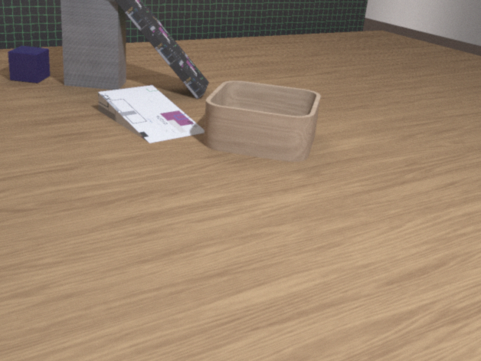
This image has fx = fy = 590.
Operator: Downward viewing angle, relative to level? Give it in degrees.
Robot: 24
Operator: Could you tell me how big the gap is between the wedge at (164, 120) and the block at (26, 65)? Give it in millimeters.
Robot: 148
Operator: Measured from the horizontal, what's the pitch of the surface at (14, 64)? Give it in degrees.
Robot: 90
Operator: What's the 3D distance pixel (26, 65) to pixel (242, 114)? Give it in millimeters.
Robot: 373
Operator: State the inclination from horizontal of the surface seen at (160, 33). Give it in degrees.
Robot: 47
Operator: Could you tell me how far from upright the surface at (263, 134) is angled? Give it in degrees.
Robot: 0
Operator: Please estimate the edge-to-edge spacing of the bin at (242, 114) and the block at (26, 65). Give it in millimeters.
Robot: 286
